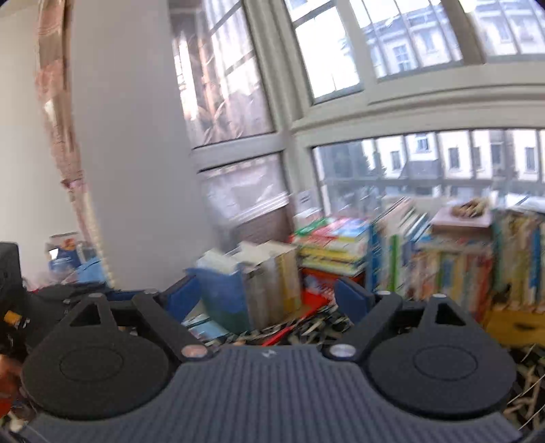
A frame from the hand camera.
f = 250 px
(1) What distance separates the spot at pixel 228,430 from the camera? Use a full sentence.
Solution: The spot at pixel 228,430 sits 3 cm from the camera.
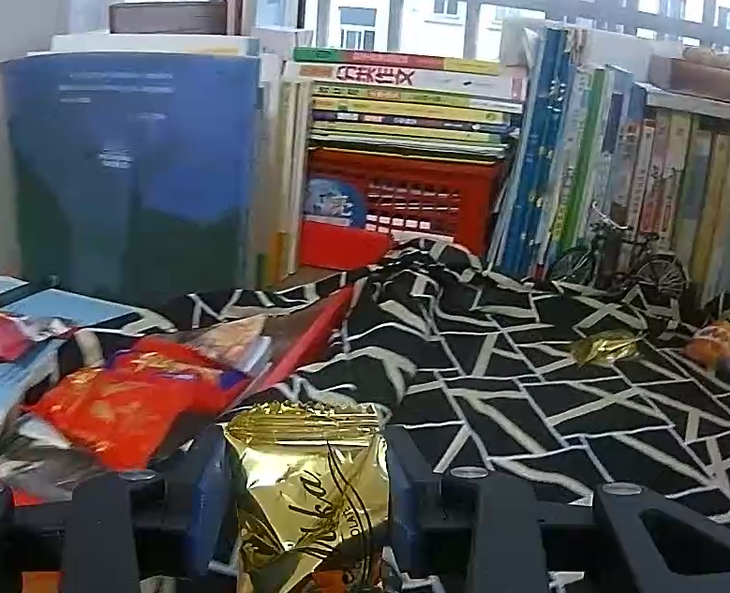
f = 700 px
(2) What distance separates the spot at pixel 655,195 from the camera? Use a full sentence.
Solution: The spot at pixel 655,195 sits 75 cm from the camera.
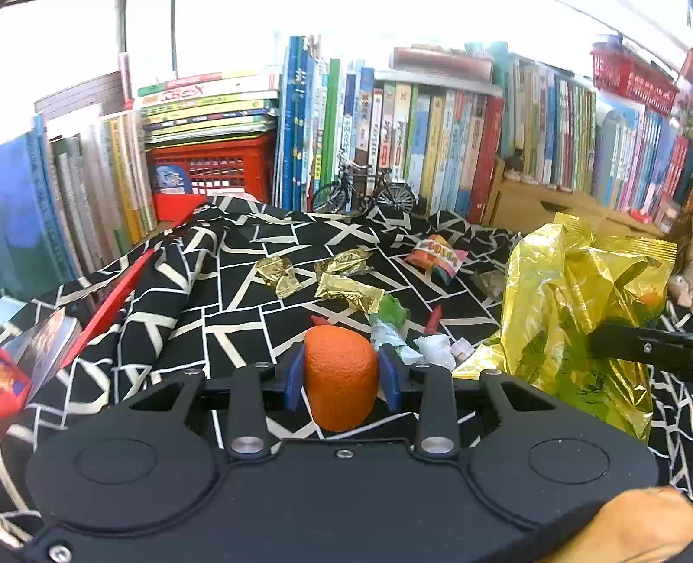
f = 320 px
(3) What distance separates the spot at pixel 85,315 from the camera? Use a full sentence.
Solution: The spot at pixel 85,315 sits 26 cm from the camera.
